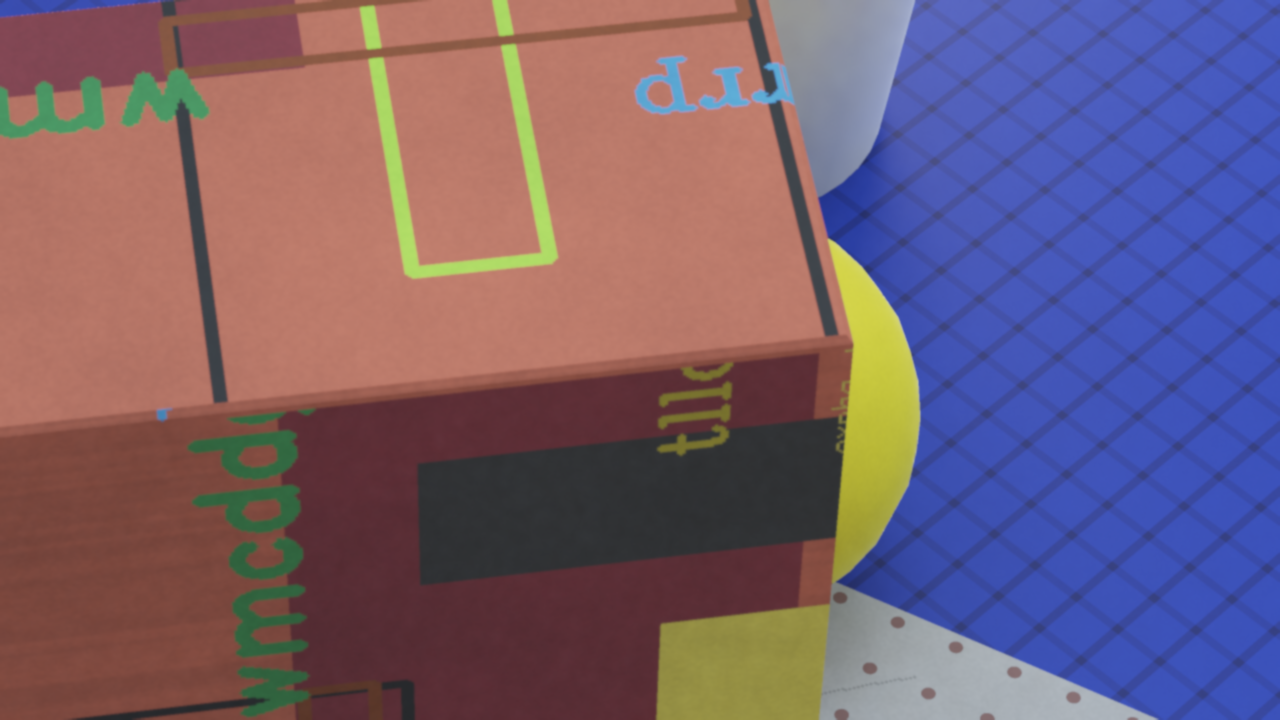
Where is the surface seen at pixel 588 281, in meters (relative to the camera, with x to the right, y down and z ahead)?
(-0.006, -0.009, 0.502)

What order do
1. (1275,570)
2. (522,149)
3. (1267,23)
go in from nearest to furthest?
1. (522,149)
2. (1275,570)
3. (1267,23)

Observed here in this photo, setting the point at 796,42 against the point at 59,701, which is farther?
the point at 796,42

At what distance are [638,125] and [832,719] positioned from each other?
22.0 centimetres

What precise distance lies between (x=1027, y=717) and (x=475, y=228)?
238 mm

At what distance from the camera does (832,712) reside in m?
0.719

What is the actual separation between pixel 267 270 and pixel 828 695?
0.239 m

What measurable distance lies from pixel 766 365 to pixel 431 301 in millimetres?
38

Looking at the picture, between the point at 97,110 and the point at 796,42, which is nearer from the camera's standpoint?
the point at 97,110

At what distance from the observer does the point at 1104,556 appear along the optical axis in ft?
2.432

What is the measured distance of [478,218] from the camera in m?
0.508

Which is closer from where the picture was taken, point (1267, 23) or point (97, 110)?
point (97, 110)

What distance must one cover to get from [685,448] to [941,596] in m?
0.234

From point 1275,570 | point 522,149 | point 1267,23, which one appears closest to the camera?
point 522,149

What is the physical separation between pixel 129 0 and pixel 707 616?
0.316 m

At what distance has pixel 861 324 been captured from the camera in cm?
69.5

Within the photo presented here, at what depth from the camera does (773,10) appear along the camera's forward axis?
0.738 metres

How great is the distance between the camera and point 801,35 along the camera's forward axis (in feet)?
2.446

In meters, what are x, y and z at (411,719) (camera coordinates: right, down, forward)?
(-0.027, 0.043, 0.539)

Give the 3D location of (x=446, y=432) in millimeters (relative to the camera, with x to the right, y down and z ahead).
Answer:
(-21, 8, 499)

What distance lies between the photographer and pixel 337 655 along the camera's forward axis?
527 mm

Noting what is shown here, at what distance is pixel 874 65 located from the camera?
767 millimetres

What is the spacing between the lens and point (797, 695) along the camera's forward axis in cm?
54.8
